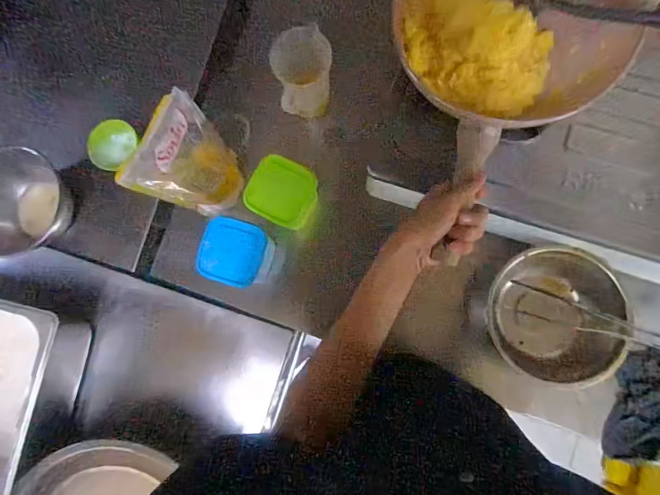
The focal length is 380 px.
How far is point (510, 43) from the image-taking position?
502 millimetres

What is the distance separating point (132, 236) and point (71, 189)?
0.140 metres

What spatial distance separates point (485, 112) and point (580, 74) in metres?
0.142

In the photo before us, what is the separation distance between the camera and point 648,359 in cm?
60.9

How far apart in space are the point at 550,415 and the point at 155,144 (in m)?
0.717

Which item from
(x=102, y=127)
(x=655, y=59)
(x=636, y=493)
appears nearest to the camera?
(x=655, y=59)

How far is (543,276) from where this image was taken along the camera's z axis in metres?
0.646

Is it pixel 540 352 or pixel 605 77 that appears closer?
pixel 605 77

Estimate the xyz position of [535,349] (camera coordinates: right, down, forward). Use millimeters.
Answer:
(344, 171, 638)

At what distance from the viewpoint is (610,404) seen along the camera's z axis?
0.613 m

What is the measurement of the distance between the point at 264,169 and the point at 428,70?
0.921 ft

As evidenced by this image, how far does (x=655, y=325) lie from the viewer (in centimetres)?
70.0

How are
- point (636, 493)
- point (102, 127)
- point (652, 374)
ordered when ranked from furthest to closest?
point (636, 493), point (102, 127), point (652, 374)

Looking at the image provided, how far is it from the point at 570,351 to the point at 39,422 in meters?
0.899

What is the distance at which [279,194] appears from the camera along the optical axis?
2.043ft

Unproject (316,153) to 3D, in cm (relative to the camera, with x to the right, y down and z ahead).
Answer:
(-2.7, -18.2, 74.0)

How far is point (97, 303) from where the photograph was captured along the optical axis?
72.0 cm

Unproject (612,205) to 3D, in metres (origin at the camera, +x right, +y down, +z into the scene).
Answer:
(0.408, -0.061, 0.550)

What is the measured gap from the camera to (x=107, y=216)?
29.03 inches

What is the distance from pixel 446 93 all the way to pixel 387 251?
23.7cm

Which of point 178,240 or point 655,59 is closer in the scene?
point 655,59

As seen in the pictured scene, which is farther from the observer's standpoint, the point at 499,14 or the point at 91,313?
the point at 91,313

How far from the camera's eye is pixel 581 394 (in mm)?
618
